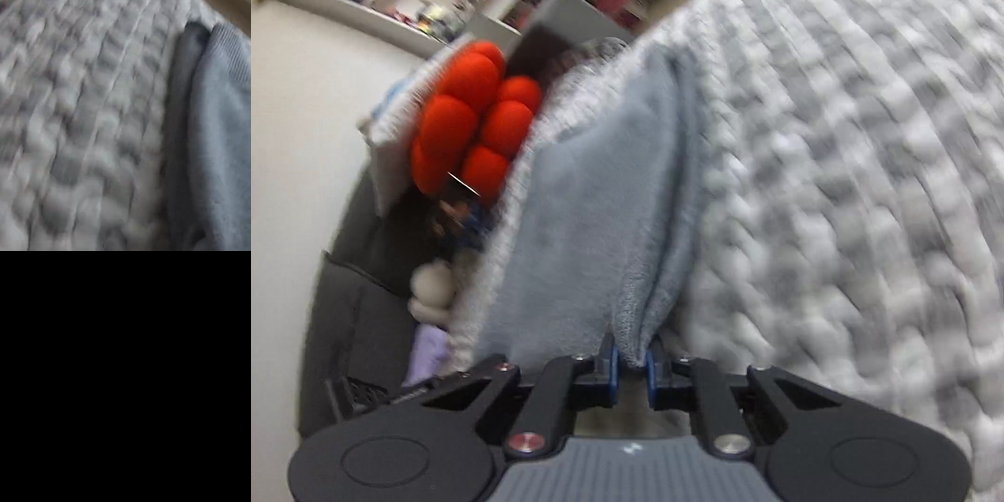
Q: How big is the depth gap between the point at x=241, y=7 and the point at x=220, y=102? A rough figure will do. Write numbers in words.
A: one hundred seventy-nine centimetres
Q: how much further back is the floor near x=246, y=12 compared to the point at x=221, y=105
A rough figure will do. Write numbers in words.
A: one hundred seventy-nine centimetres
Q: Find the depth of the point at x=186, y=125. A rough figure will do. Write numbers in words.
A: twenty-two centimetres
Q: If I'm looking through this camera, how far away is the point at x=171, y=179? A rough figure will do. Write numbers in words.
A: nineteen centimetres
Q: What depth does the camera see the point at x=157, y=198 at? A rough figure will do. Write numbers in words.
A: eighteen centimetres
Q: For this image, determine the depth of the point at x=115, y=128. A rough figure will do. Write numbers in words.
A: twenty centimetres
